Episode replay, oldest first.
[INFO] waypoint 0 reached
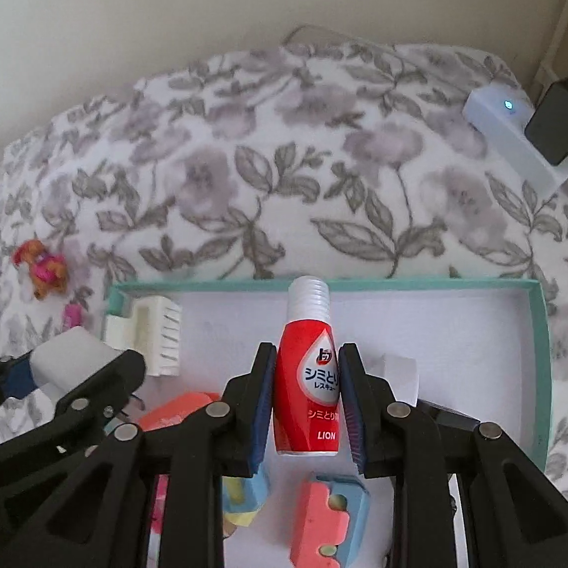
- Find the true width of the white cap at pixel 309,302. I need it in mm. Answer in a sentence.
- The white cap at pixel 309,302 is approximately 18 mm in width.
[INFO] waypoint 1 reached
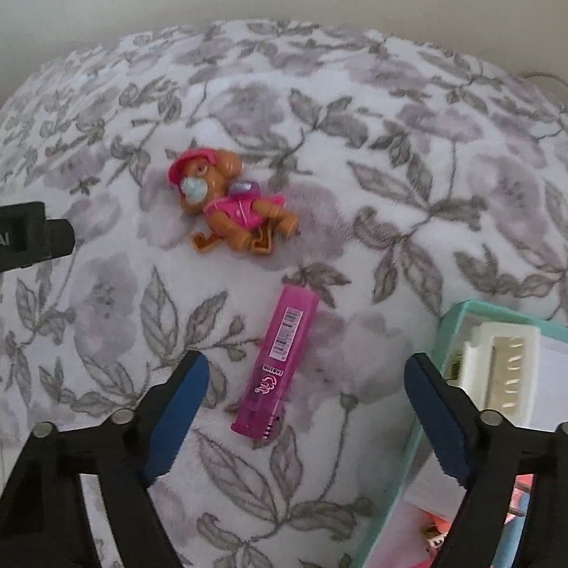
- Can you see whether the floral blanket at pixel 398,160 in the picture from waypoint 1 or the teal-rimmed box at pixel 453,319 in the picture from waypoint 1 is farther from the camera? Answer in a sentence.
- Of the floral blanket at pixel 398,160 in the picture from waypoint 1 and the teal-rimmed box at pixel 453,319 in the picture from waypoint 1, the camera is farther from the floral blanket.
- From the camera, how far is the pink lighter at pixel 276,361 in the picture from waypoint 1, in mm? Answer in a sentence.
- The distance between the lens and the pink lighter at pixel 276,361 in the picture from waypoint 1 is 143 mm.
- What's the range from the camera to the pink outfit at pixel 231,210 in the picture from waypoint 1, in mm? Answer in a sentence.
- The camera depth at the pink outfit at pixel 231,210 in the picture from waypoint 1 is 161 mm.
